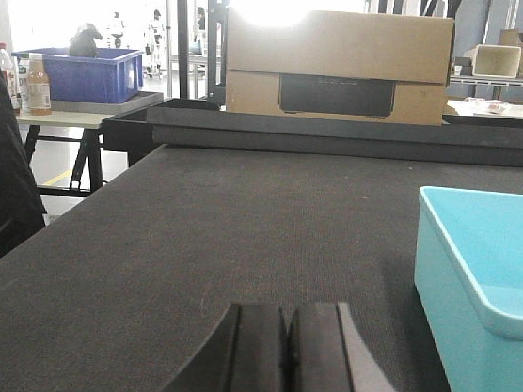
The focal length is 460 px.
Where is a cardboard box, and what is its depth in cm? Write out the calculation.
Position in the image: (340, 65)
Edges: (229, 58), (449, 72)
Apparent size = sqrt((449 - 229)**2 + (72 - 58)**2) = 220 px
Real size ~ 46.6 cm
Depth = focal length * real size / apparent size = 460 * 46.6 / 220 = 97.4 cm
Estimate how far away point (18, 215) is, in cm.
94.6
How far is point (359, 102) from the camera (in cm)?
100.3
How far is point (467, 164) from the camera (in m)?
0.979
